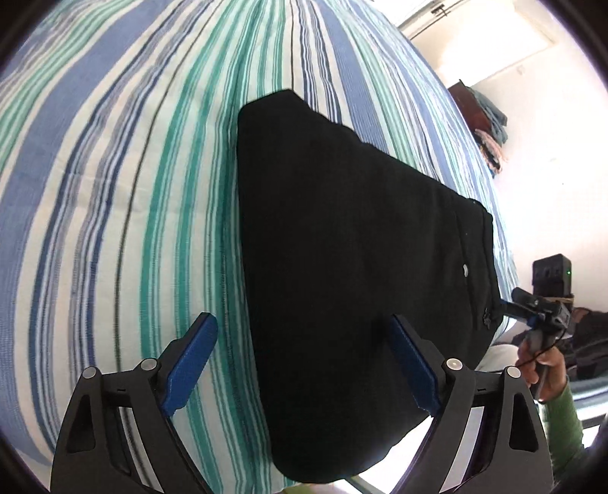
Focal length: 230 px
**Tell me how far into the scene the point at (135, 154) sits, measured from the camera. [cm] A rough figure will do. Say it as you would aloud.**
eleven centimetres

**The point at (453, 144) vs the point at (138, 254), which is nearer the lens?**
the point at (138, 254)

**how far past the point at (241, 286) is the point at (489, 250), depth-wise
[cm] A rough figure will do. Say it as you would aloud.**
nine centimetres

